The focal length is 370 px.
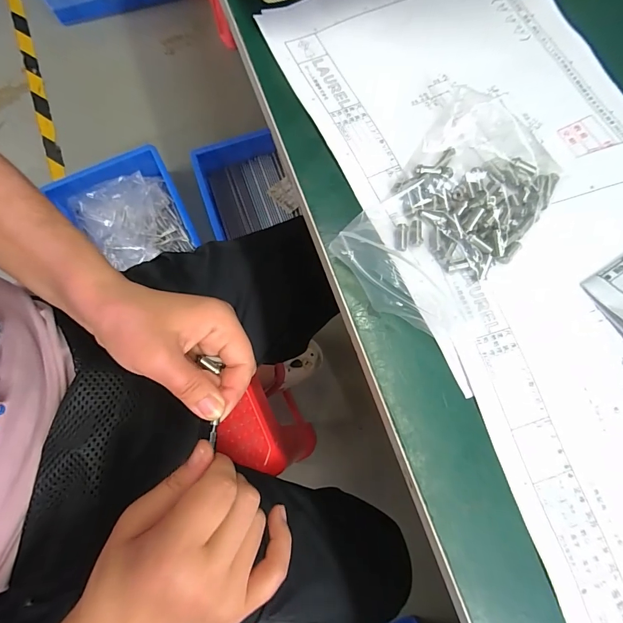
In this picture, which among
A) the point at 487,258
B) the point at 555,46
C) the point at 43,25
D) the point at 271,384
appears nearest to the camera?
the point at 487,258

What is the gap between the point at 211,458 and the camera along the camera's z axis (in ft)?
0.695

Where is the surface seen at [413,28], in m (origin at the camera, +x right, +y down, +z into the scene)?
(0.078, -0.217, 0.284)

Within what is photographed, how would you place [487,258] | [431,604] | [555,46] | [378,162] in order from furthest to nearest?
[431,604]
[555,46]
[378,162]
[487,258]

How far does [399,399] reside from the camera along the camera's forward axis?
0.697 ft

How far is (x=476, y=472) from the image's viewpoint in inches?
7.92

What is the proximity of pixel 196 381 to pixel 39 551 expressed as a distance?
172 millimetres

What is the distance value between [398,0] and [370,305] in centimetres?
23.5

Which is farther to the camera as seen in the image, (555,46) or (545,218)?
(555,46)

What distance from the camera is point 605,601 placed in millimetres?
186

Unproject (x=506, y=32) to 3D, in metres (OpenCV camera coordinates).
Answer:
(0.145, -0.208, 0.277)

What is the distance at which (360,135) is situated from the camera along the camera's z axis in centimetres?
24.7

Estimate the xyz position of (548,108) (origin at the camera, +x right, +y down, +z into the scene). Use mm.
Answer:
(164, -140, 256)

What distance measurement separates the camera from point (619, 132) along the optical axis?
0.835 ft

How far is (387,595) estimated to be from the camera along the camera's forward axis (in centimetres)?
42.6

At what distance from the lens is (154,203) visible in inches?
38.13

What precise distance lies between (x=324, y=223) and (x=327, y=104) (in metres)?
0.088

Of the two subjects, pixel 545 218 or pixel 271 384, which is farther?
pixel 271 384

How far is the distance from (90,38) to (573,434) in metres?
1.454

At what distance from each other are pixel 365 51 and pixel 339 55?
0.022m

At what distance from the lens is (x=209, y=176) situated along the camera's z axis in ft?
3.249

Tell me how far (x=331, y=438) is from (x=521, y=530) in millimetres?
726

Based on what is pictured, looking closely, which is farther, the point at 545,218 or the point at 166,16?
the point at 166,16
